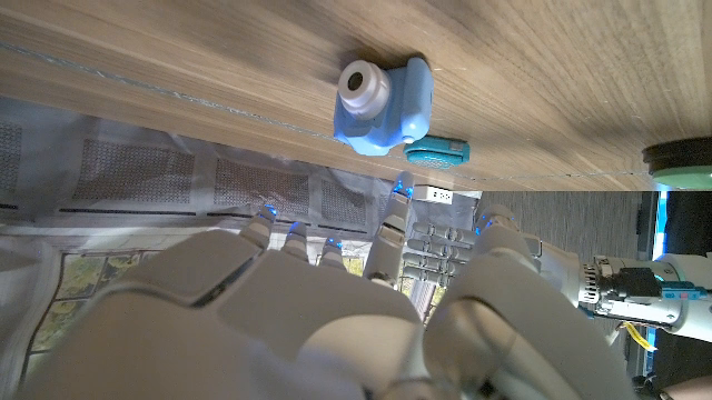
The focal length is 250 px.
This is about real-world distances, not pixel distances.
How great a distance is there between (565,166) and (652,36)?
32.9 centimetres

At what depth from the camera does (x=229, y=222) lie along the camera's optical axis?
0.513 metres

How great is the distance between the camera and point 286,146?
0.490 metres

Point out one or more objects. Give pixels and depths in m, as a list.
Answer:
- stapler [436, 152]: 0.334 m

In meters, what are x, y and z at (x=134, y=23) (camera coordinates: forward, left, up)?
(0.175, 0.160, 0.121)

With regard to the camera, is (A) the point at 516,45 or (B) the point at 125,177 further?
(B) the point at 125,177

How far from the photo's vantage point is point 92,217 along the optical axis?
1.392 feet

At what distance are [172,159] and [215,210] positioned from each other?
11.9 centimetres

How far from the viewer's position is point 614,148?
30.5 centimetres

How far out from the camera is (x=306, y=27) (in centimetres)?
15.9

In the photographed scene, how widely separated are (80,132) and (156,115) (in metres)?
0.180

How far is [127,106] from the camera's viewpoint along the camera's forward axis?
35.5 centimetres

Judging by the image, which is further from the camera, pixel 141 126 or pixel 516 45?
pixel 141 126

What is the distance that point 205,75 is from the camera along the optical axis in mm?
238

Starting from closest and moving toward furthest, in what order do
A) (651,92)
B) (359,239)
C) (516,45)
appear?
(516,45), (651,92), (359,239)

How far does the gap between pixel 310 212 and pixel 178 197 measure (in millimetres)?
271

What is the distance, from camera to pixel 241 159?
1.831ft

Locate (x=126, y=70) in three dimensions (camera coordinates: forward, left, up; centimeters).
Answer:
(24.7, 23.4, 12.8)
